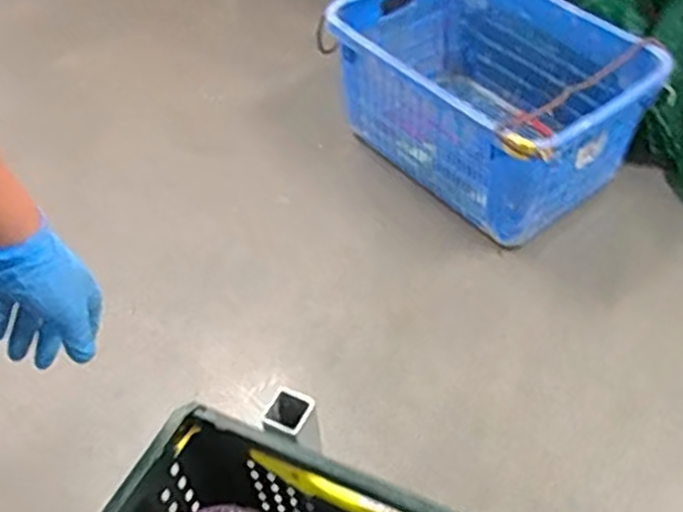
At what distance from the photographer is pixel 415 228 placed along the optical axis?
4.842 feet

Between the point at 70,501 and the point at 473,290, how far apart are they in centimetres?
76.6

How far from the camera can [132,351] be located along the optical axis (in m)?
1.307

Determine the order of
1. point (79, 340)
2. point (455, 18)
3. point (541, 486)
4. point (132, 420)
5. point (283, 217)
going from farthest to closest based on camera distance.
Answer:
point (455, 18), point (283, 217), point (132, 420), point (541, 486), point (79, 340)

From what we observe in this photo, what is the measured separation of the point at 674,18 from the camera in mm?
1596

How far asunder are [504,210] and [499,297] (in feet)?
0.537

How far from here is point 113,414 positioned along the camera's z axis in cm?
123.1

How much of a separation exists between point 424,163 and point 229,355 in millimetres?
554

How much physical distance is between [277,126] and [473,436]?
94.6cm

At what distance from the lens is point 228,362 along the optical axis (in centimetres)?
127.8

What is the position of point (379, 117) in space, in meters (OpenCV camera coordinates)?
(0.086, -0.293, 1.509)

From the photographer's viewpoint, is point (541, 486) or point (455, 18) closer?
point (541, 486)

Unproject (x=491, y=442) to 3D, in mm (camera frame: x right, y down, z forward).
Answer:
(253, 310, 1149)

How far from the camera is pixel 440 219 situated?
1.486 m

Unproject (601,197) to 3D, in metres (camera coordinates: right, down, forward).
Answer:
(0.563, -0.125, 1.484)

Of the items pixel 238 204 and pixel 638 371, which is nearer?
pixel 638 371

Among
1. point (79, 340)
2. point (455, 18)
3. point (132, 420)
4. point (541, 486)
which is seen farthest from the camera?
point (455, 18)

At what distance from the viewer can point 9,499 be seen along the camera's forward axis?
3.693ft

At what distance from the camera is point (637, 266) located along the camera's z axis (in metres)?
1.376

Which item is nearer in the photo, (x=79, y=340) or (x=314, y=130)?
(x=79, y=340)

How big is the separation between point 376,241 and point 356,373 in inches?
12.53

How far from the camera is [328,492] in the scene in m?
0.698
